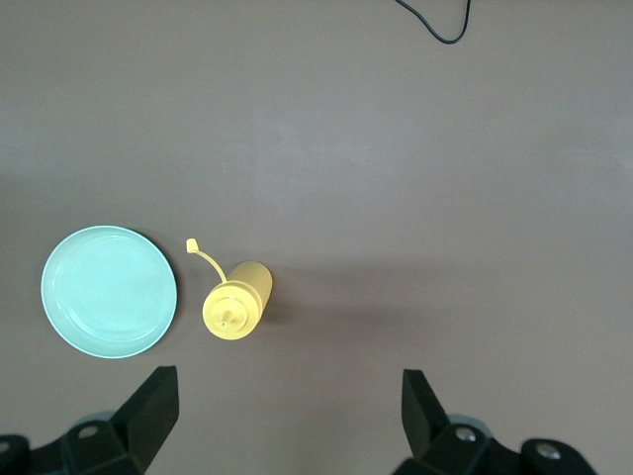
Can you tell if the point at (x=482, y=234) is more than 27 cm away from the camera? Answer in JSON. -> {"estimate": true}
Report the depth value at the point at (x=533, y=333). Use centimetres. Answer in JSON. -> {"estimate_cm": 58.6}
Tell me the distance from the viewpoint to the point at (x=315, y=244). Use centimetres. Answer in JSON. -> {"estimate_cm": 57.2}
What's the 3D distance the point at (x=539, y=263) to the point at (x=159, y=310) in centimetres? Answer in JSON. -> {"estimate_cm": 57.7}
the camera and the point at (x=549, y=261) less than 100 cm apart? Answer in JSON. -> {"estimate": true}
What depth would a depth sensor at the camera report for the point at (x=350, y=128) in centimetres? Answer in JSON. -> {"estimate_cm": 55.6}
